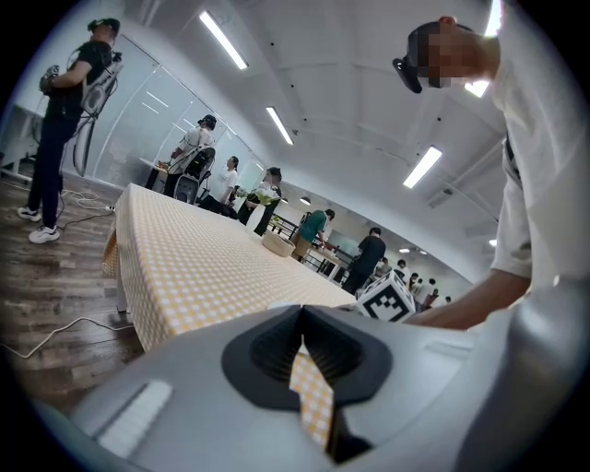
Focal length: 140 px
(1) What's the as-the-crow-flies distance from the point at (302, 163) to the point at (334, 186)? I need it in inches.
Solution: About 56.3 in apart.
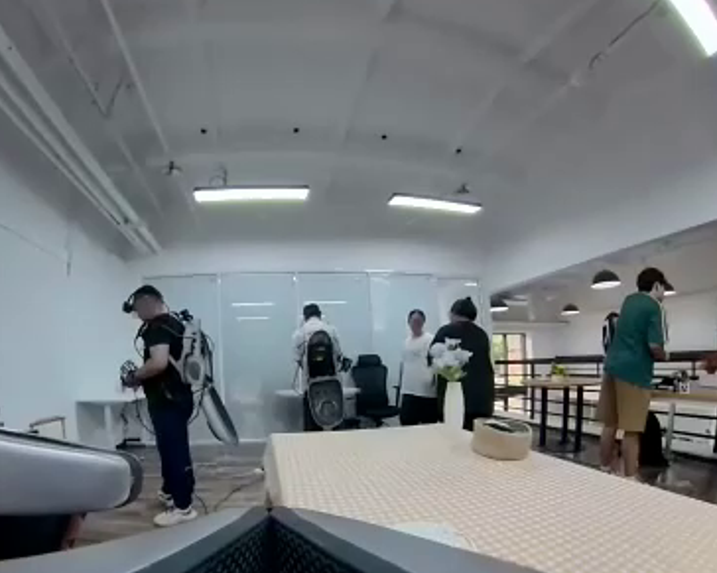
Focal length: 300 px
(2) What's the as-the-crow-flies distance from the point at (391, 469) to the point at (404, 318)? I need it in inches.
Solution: About 152.3 in apart.
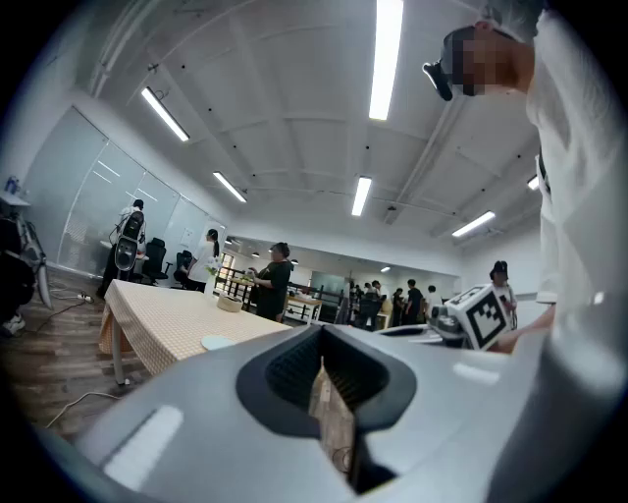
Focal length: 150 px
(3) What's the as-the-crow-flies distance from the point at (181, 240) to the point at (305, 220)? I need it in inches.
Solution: About 143.9 in apart.
